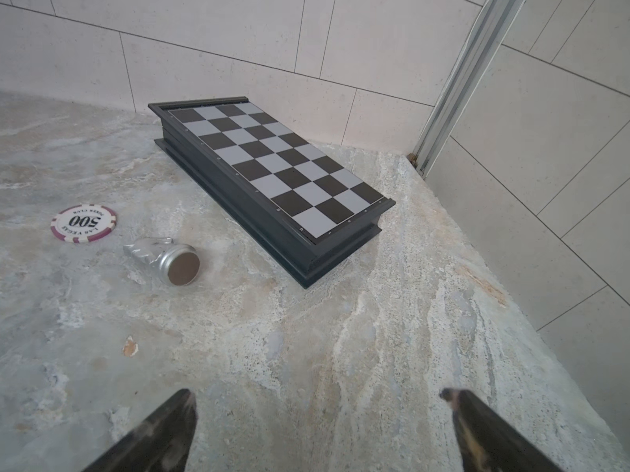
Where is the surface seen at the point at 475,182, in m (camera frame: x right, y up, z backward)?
(0.243, 0.074, -0.404)

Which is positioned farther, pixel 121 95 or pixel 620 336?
pixel 121 95

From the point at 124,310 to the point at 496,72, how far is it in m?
0.51

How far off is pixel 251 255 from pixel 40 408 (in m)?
0.15

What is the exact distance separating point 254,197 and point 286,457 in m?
0.17

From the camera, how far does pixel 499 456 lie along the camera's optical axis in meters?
0.06

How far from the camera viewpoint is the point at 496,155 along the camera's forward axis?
1.235ft

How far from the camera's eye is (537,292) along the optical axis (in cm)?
30.8

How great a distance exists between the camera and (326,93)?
421mm

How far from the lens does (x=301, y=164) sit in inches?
11.26

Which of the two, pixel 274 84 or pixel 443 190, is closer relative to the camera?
pixel 274 84

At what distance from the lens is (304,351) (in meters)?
0.18

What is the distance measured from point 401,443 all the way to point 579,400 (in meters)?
0.17

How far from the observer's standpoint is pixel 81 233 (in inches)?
8.18

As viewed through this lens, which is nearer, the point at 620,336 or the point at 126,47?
the point at 620,336

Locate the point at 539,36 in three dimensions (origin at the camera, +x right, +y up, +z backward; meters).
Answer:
(0.272, 0.226, -0.336)

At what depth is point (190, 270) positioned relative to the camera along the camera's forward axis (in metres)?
0.20

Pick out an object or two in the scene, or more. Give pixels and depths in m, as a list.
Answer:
- poker chip (83,224): 0.215 m
- folded chessboard (278,171): 0.266 m
